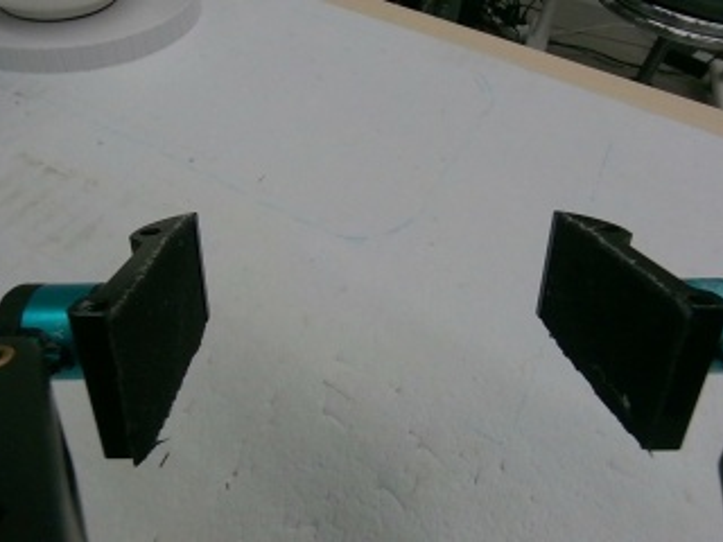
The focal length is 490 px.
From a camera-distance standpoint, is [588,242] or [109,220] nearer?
[588,242]

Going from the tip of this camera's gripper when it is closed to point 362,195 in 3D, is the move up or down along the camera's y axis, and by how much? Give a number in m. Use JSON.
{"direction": "up", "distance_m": 0.043}

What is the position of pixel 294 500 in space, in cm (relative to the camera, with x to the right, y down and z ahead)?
(-2.0, 7.0, 14.9)

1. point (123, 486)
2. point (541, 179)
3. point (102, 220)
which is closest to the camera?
point (123, 486)

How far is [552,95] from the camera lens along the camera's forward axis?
312 mm

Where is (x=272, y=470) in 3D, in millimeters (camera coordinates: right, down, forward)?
(-28, 63, 154)

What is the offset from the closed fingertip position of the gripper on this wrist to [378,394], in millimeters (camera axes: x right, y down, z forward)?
(3, 37, 61)

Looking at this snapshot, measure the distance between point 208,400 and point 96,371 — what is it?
99 millimetres

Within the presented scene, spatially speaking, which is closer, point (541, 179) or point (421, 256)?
point (421, 256)

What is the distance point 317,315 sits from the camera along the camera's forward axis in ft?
0.631

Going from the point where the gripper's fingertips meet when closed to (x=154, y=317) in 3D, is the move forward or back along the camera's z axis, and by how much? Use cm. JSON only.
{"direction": "back", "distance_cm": 2.8}

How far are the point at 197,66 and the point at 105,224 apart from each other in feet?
0.452

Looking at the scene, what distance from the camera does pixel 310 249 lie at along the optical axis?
0.699ft

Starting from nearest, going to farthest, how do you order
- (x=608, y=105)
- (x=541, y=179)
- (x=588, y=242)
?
(x=588, y=242) < (x=541, y=179) < (x=608, y=105)

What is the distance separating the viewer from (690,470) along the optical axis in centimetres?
16.9

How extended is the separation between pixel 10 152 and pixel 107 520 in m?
0.190

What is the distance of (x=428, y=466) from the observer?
16.0 cm

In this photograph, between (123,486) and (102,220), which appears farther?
(102,220)

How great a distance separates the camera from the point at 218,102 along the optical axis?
274 mm

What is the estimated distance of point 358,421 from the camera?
0.549ft

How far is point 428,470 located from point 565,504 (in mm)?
44

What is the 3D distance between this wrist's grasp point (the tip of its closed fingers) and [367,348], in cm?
7.6

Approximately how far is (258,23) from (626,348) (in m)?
0.335

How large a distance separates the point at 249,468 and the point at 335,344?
0.175 ft

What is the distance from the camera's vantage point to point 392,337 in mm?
189

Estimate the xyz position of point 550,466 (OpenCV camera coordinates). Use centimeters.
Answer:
(6.2, 6.4, 16.5)

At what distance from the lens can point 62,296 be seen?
8.1 centimetres
